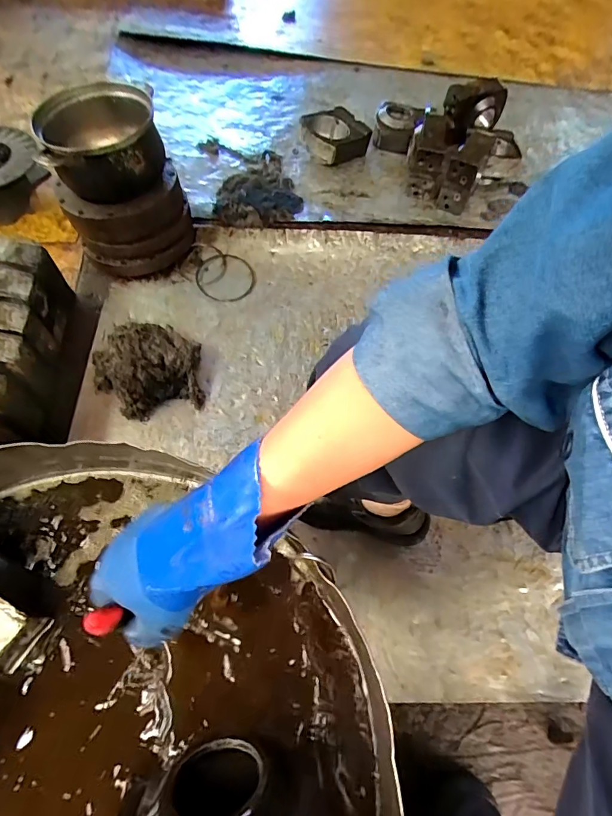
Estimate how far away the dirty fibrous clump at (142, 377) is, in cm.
86.1
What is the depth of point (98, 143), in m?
0.79
